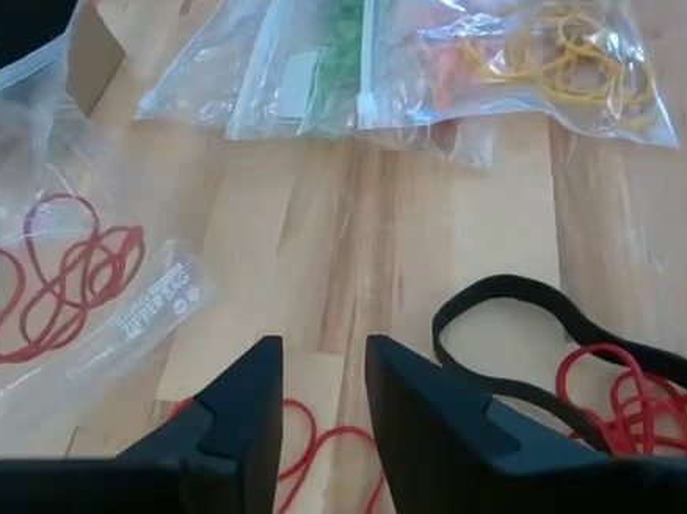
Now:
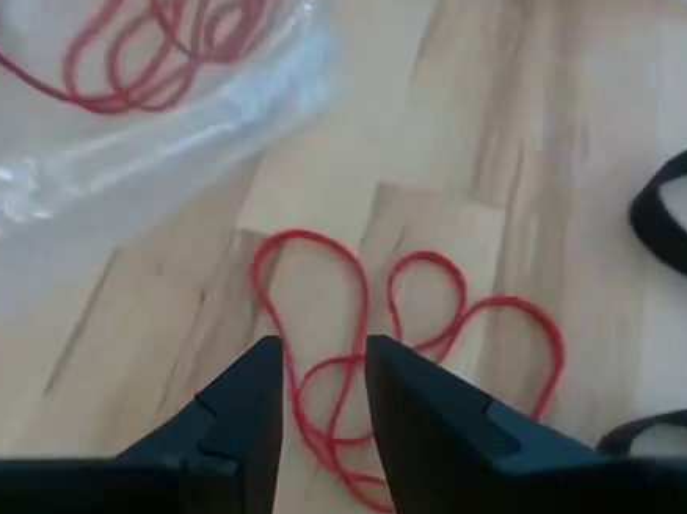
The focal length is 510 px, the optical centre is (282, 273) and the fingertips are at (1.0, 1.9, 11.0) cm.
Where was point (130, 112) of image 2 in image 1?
[42, 353]
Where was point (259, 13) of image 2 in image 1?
[123, 266]
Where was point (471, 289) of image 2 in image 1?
[319, 423]
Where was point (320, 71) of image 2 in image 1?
[189, 282]
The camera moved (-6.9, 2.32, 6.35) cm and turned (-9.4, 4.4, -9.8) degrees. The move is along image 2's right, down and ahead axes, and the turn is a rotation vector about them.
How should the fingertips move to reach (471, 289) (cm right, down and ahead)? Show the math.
Match in image 1: (319, 423)
Lens distortion: small
Corrected for the turn = (319, 423) rotated by (9.4, -4.4, 9.8) degrees = (261, 336)
Disparity in x = 261 − 471 = -210 px
Pixels from centre = 261 − 282 = -21 px
Depth = (focal length × move right − pixels from centre × move ahead) / disparity = (510 × (-6.9) − (-21) × 6.35) / (-210) = (-3519 − (-133.35)) / (-210) = -3385.65 / (-210) = 16.1 cm
Right of the camera = (x − centre x) × depth / focal length = (471 − 282) × 16.1 / 510 = 6.0 cm
Down from the camera = (y − centre y) × depth / focal length = (289 − 273) × 16.1 / 510 = 0.5 cm
Offset = (right, down, depth) − fingertips = (6.0, 0.5, 16.1) − (1.0, 1.9, 11.0) = (5.0, -1.4, 5.1) cm
If I closed now, would that point be between the fingertips? no
